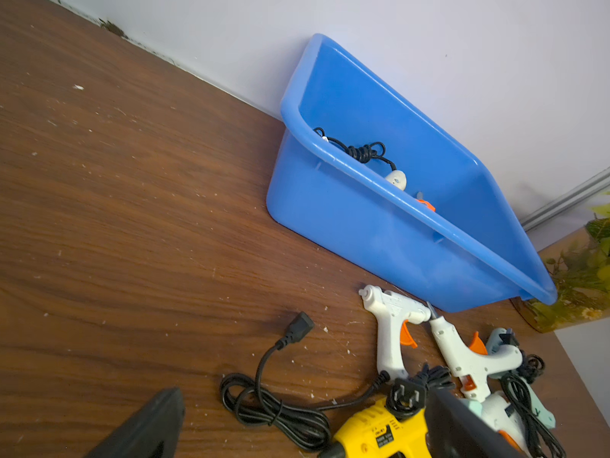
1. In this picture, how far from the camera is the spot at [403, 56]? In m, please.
0.439
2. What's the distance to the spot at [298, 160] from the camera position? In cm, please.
24.5
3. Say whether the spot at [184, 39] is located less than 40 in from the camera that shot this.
yes
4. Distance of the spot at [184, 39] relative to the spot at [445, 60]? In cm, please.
41.8
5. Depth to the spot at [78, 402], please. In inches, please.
5.9
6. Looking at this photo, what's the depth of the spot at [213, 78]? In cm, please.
44.9
